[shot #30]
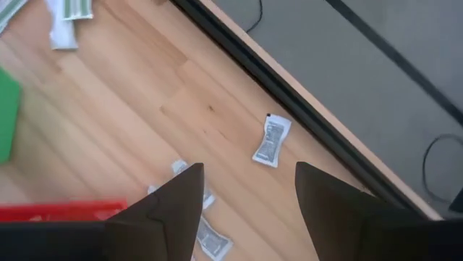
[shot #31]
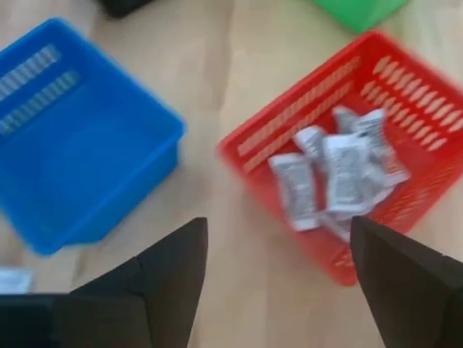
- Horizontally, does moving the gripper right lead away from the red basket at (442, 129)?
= nope
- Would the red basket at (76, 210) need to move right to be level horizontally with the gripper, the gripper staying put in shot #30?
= yep
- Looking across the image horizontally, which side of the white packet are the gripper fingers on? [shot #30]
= left
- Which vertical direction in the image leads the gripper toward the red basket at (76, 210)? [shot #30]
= down
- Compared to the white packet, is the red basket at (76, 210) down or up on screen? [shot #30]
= down
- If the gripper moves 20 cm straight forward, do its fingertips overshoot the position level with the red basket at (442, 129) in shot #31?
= yep
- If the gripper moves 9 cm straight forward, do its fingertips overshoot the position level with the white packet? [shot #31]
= nope
